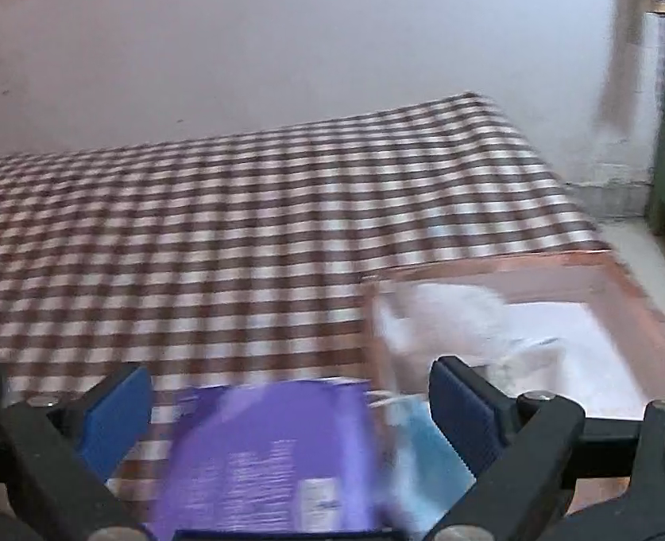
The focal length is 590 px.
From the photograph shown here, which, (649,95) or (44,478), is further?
(649,95)

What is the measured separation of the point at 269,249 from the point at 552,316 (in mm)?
236

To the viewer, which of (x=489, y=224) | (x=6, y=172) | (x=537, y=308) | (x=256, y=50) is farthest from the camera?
(x=256, y=50)

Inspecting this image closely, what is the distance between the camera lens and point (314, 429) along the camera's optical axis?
0.846 feet

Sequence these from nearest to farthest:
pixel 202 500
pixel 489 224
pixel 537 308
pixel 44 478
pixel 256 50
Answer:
pixel 44 478 → pixel 202 500 → pixel 537 308 → pixel 489 224 → pixel 256 50

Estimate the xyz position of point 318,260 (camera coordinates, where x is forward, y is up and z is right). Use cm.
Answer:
(47.8, 0.8, -1.2)

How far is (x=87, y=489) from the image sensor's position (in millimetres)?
64

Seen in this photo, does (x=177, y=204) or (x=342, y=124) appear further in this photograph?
(x=342, y=124)

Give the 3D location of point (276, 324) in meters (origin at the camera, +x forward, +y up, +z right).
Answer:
(0.422, -0.039, -0.040)

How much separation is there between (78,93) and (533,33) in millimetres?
936

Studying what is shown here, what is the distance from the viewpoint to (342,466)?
0.24 m

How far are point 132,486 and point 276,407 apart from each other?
0.12m

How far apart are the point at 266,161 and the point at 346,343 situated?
27.7 cm

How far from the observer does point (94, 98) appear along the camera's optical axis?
1122mm

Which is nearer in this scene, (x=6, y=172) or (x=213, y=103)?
(x=6, y=172)

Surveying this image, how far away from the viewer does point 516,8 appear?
39.39 inches

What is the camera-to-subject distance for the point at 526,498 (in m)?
0.07

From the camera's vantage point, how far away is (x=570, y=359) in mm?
303

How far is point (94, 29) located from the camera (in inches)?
40.67

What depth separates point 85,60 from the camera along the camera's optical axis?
3.516ft

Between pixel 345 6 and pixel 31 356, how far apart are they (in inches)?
33.99

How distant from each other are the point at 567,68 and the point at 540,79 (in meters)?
0.06

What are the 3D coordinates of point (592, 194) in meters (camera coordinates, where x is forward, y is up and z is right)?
(1.209, 0.158, 0.577)
